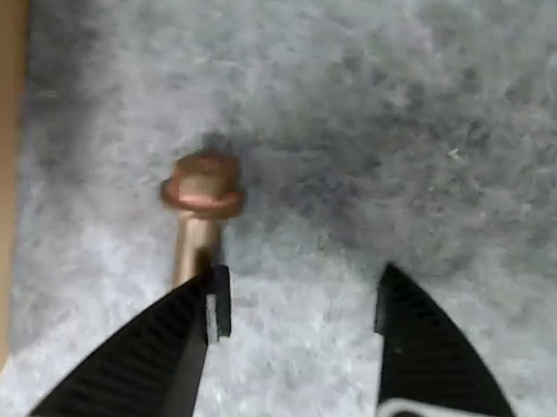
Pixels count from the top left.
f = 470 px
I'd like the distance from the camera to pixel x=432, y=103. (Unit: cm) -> Approximately 11.2 centimetres.
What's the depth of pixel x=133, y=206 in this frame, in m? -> Around 0.126 metres.
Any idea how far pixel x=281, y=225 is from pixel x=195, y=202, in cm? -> Close to 2.6 centimetres.
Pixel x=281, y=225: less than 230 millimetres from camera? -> Yes.
